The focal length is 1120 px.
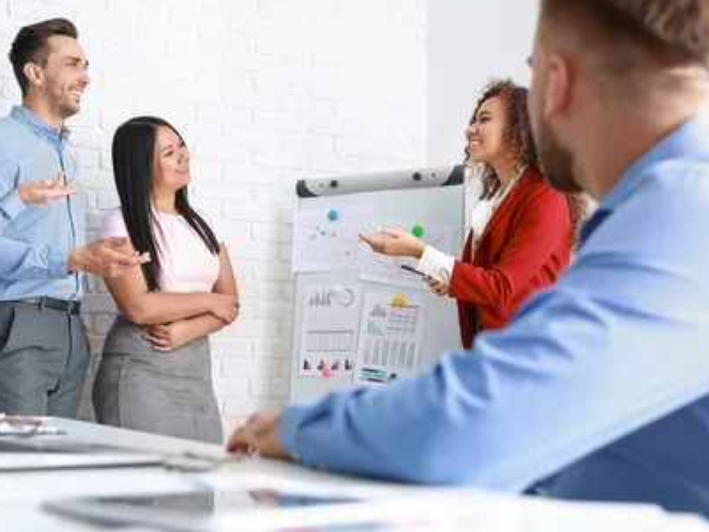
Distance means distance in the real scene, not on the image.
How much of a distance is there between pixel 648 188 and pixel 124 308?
9.50 feet

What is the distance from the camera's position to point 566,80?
1333mm

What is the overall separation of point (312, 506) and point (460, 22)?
4.35m

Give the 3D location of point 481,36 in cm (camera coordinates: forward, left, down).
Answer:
(488, -55, -100)

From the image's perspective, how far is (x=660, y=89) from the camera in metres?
1.30

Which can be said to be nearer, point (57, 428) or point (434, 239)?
point (57, 428)

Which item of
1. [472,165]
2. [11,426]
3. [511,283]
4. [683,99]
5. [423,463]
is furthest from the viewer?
[472,165]

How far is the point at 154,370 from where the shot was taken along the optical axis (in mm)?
3855

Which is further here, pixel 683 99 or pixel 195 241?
pixel 195 241

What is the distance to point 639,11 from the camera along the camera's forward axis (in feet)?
4.08

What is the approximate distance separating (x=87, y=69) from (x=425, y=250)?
1.58m

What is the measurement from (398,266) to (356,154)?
3.23 ft

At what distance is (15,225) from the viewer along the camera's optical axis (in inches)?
146

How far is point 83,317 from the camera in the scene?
429 centimetres

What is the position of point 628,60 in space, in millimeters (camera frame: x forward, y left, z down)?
(1285, -311, -233)

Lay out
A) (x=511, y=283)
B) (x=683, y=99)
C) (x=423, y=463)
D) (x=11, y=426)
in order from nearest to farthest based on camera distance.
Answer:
(x=423, y=463) → (x=683, y=99) → (x=11, y=426) → (x=511, y=283)

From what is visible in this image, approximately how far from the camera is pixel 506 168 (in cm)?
386

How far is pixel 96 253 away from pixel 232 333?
48.4 inches

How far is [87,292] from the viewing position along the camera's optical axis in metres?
4.31

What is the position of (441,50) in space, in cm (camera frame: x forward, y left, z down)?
(516, -40, -99)

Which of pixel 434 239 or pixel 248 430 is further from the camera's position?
pixel 434 239

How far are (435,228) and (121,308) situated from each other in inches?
46.8

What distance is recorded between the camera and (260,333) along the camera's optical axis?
476 cm
